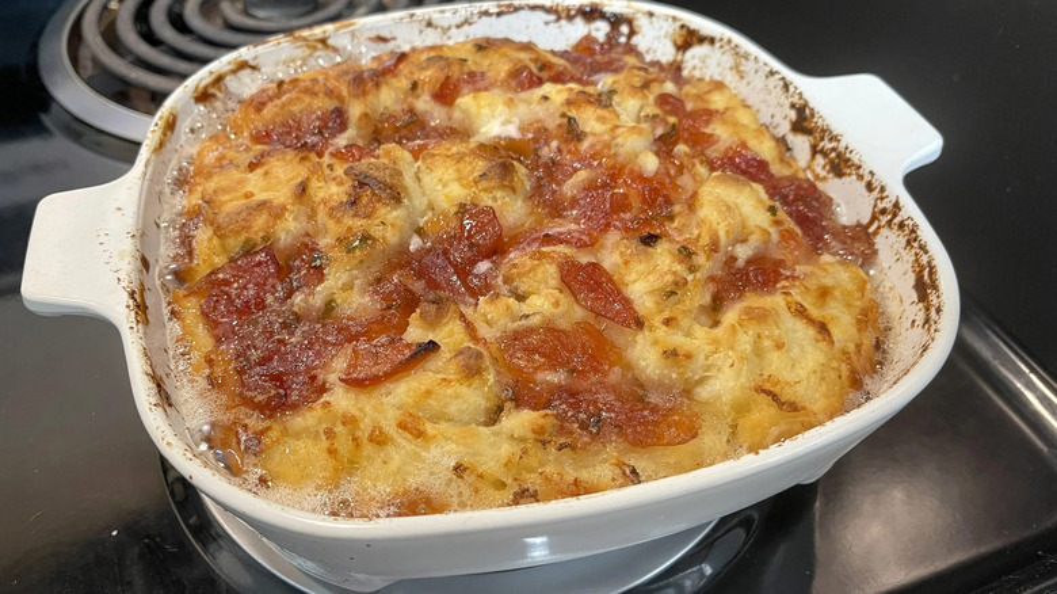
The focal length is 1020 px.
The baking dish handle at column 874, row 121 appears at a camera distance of 0.33 m.
